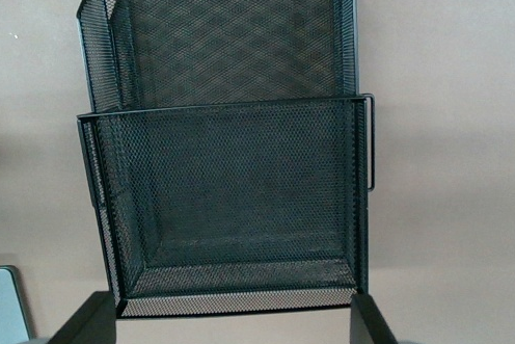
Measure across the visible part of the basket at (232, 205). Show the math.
Actual size: about 25.2 cm
Opposite edges: (98, 217), (367, 199)
Size in the image = sqrt((367 - 98)^2 + (217 - 199)^2) = 270 px
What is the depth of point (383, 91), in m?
0.482
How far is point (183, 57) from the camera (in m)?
0.476
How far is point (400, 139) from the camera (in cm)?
49.5
